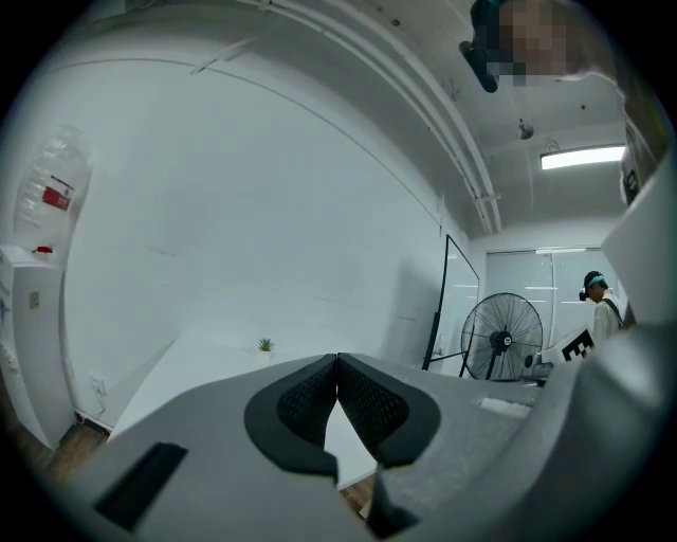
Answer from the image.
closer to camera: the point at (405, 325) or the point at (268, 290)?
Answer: The point at (268, 290)
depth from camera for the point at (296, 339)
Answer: 743 mm
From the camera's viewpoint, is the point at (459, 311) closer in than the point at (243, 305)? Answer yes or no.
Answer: No
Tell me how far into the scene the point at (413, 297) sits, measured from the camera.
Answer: 1284 mm
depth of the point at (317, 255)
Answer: 818 mm
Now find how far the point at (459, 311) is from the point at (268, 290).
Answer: 1501 mm
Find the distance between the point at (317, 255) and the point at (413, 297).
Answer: 935 mm
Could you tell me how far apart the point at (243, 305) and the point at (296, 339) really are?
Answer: 302 mm
